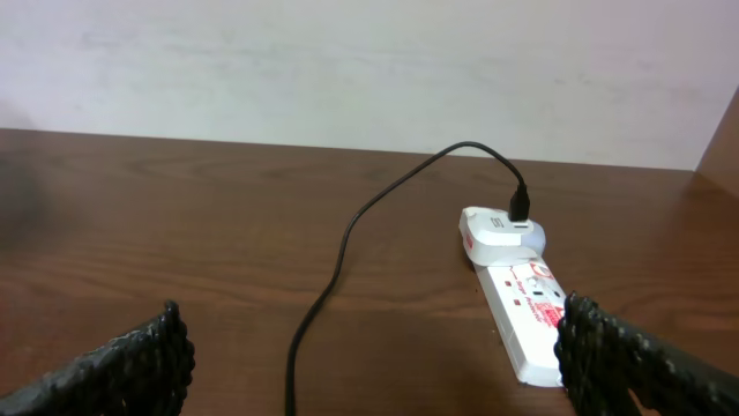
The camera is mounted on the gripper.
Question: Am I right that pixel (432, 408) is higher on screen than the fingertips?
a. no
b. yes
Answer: a

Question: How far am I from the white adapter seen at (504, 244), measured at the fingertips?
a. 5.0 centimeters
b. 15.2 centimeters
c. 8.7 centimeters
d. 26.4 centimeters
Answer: d

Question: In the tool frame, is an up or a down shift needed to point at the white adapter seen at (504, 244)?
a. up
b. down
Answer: b

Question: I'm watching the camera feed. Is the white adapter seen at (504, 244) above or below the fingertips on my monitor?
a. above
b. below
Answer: a

